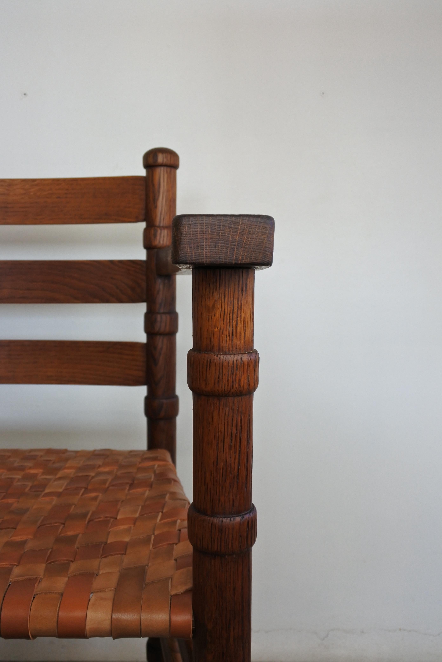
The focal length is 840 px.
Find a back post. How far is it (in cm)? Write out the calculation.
Pixel: (161, 303)
Edges: (161, 147), (174, 462)
Size in the image = sqrt((174 - 161)^2 + (462 - 147)^2) = 315 px
True size: about 42.0 cm
Distance = focal length * true size / size in the image = 840 * 42.0 / 315 = 112.0 cm
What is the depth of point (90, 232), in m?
1.465
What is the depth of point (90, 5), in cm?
141.6
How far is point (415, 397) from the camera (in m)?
1.496
